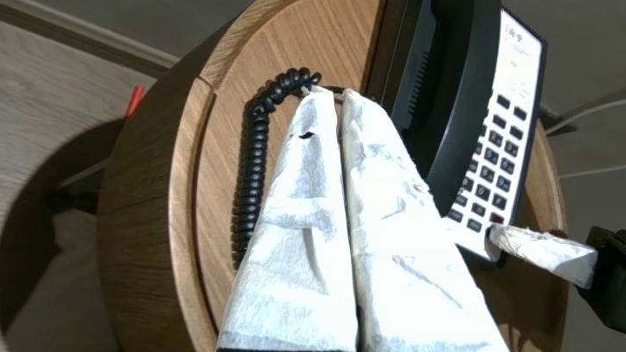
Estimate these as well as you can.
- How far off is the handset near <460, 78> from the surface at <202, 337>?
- approx. 236 mm
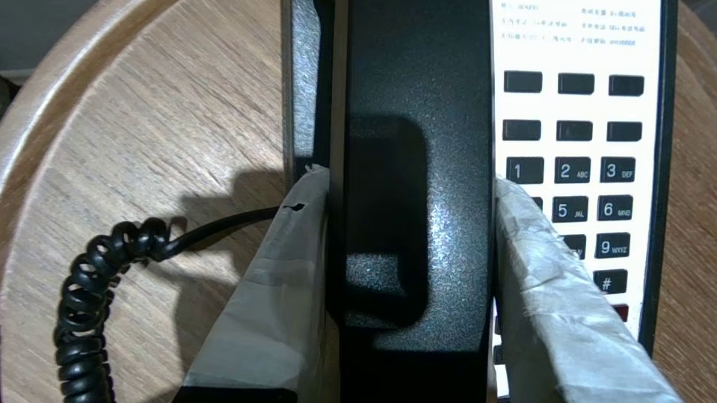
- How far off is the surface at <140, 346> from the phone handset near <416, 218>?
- approx. 143 mm
